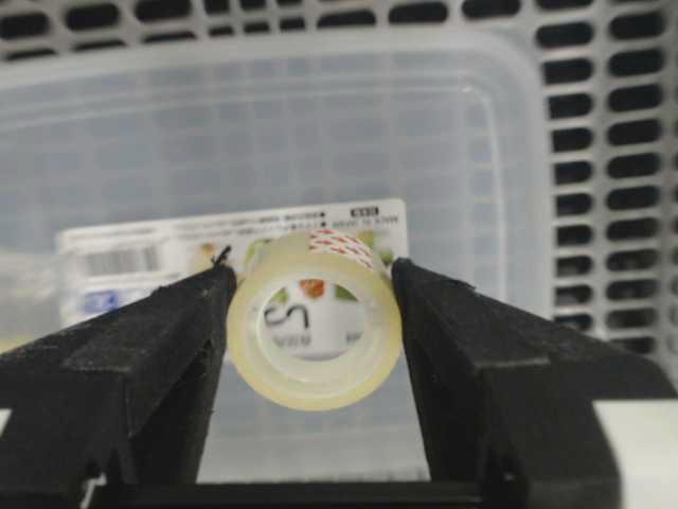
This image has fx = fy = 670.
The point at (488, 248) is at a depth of 22.6 centimeters.
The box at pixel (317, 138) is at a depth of 21.6 centimeters.
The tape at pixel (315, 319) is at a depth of 23.4 centimeters.
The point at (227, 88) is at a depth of 21.2 centimeters.
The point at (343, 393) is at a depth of 16.0 centimeters.
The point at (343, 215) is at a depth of 22.3 centimeters.
